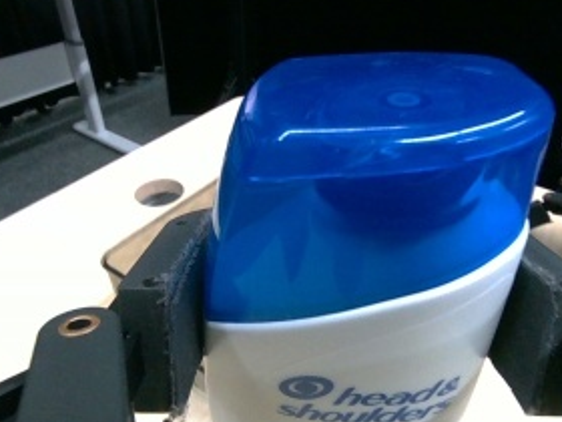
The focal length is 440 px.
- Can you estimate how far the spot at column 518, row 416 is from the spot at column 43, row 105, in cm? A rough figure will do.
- 223 centimetres
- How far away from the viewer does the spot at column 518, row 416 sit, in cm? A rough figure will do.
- 27 centimetres
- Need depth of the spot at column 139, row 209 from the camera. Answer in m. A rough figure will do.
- 0.43 metres
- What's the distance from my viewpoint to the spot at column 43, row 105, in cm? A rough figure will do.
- 203 centimetres
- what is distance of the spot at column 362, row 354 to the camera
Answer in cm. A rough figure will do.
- 7 centimetres
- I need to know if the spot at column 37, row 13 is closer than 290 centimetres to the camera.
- yep
